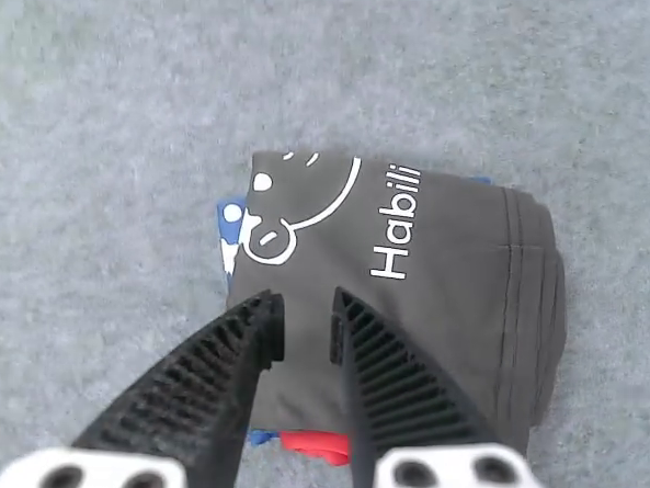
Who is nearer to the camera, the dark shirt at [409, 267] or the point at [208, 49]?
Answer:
dark shirt at [409, 267]
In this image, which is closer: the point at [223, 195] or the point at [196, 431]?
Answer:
point at [196, 431]
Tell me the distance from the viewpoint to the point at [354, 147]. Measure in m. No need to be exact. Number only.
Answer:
0.34
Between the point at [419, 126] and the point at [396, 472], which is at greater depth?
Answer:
point at [419, 126]
